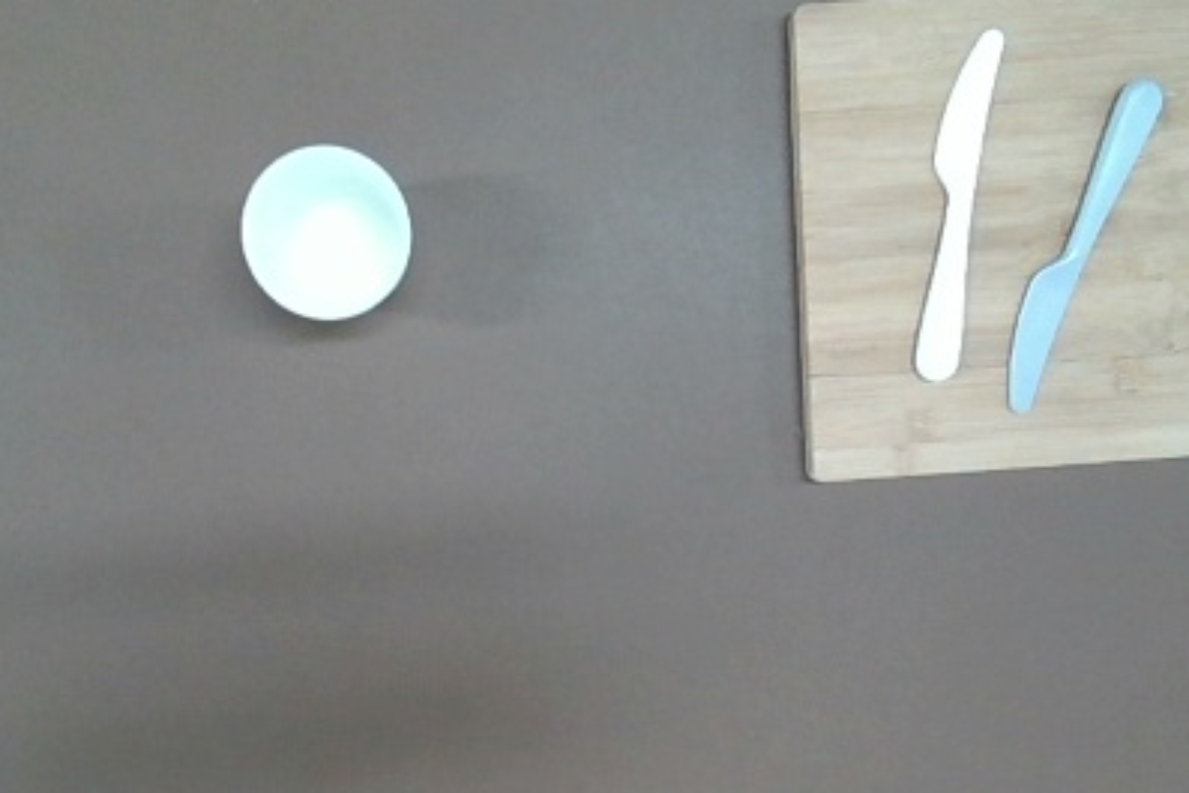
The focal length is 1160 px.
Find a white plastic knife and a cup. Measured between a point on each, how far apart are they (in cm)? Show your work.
White plastic knife: pixel (965, 118), depth ≈ 57.7 cm
Cup: pixel (327, 216), depth ≈ 54.0 cm
Offset across the image ≈ 31.7 cm
Depth offset = 57.7 - 54.0 = 3.7 cm
Total distance = √(offset across the image² + depth offset²) = √(31.7² + 3.7²) = 31.9 cm
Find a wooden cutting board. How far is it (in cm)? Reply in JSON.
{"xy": [1172, 360], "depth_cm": 60.3}
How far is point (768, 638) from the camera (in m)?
0.636
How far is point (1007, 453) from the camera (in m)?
0.610
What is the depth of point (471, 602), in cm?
63.1
